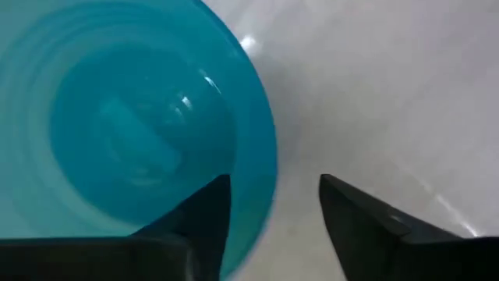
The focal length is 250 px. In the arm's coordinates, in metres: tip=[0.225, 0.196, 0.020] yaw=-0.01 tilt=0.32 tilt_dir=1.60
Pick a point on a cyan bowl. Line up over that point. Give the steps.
Cyan bowl: pixel (133, 133)
Where the gripper would land: (272, 179)
Error right in the picture ≈ -0.071 m
Error up in the picture ≈ 0.023 m
Picture right, in the arm's axes = (cos(yaw), sin(yaw)) = (cos(-0.01), sin(-0.01)) = (1.000, -0.010)
Picture up, in the arm's axes = (-sin(yaw), cos(yaw)) = (0.010, 1.000)
Move = error right × picture right + error up × picture up = -0.071 × (1.000, -0.010) + 0.023 × (0.010, 1.000) = (-0.071, 0.024) m
New position = tip + move = (0.225, 0.196) + (-0.071, 0.024) = (0.154, 0.220) m
Distance to move = √((-0.071)² + 0.024²) = 0.075 m
Lined up to begin with (within 0.02 m)? 0.075 ≥ 0.02, so no
